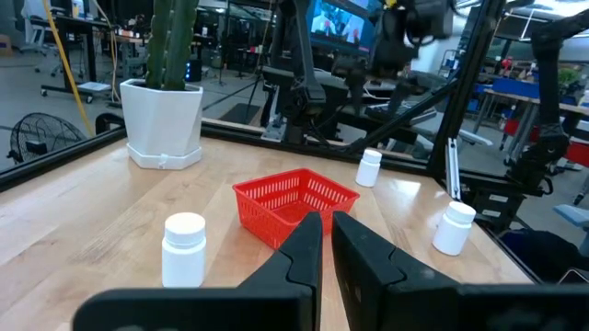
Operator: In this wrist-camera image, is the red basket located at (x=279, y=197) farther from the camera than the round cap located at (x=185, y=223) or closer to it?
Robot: farther
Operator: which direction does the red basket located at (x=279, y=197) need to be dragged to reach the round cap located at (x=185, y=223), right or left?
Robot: left
